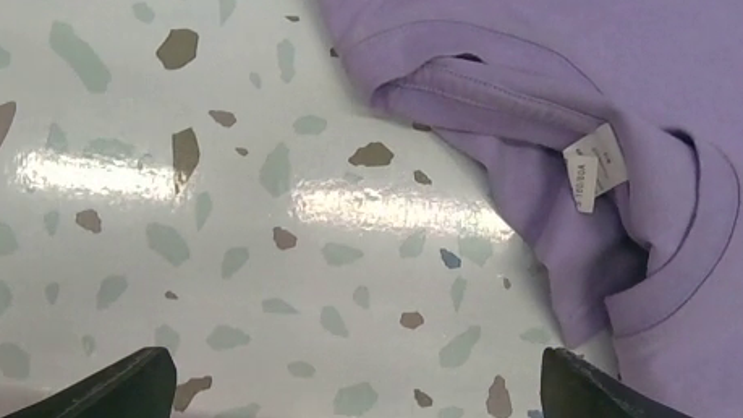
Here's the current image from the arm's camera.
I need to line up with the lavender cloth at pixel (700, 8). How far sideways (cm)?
right by 15.9 cm
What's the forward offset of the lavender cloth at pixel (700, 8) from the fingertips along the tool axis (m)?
approx. 0.207 m
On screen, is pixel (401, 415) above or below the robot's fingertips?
below
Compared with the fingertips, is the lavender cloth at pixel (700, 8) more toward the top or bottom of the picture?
top
